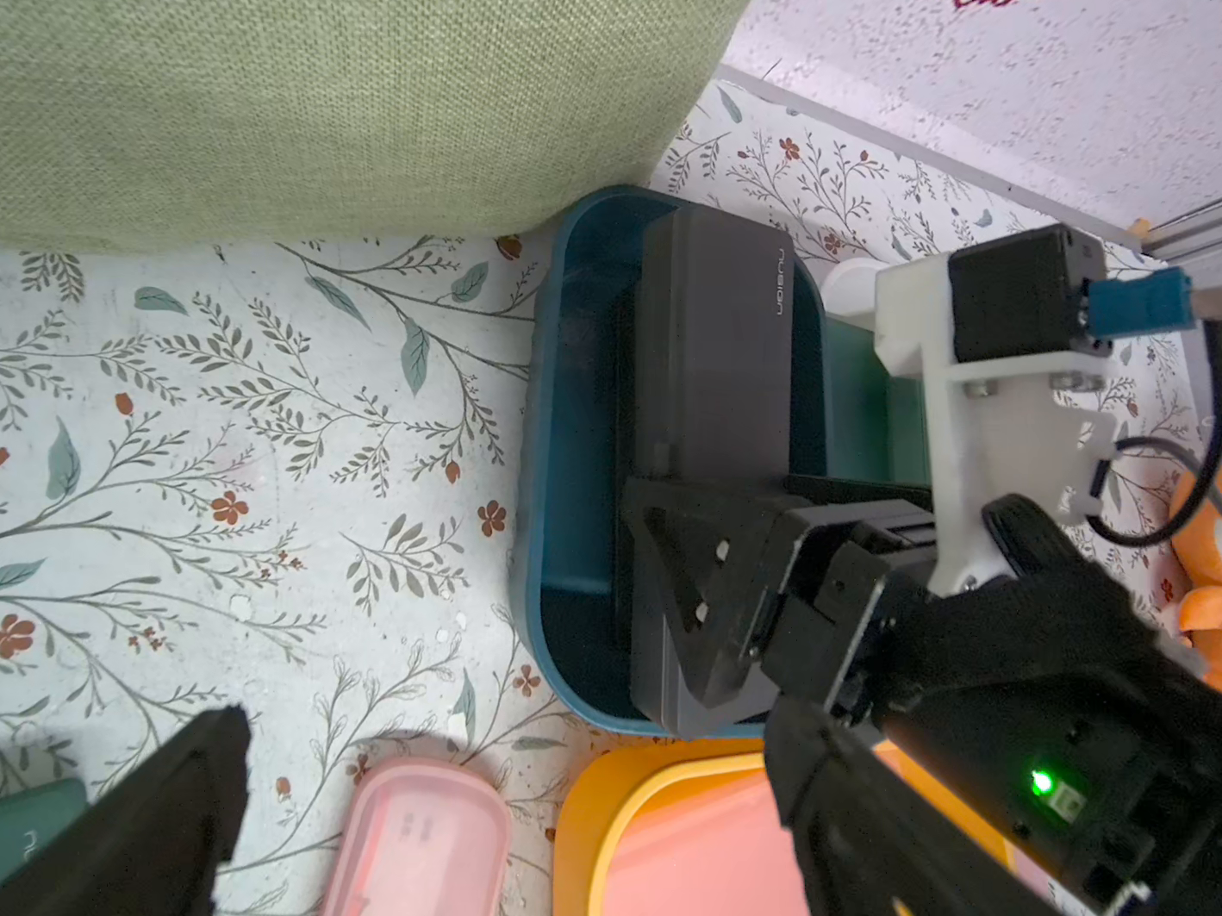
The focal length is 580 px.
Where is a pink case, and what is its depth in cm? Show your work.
Location: (430, 824)
Edges: (343, 839), (503, 874)
Apparent size = √((503 − 343)² + (874 − 839)²) = 164 px
Physical size ≈ 7.4 cm
Distance from the camera = focal length × physical size / apparent size = 580 × 7.4 / 164 = 26.2 cm
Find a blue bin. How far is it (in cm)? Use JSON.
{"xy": [568, 454], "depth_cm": 32.3}
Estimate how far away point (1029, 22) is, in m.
0.42
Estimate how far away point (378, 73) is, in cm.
16.9
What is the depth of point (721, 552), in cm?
17.6
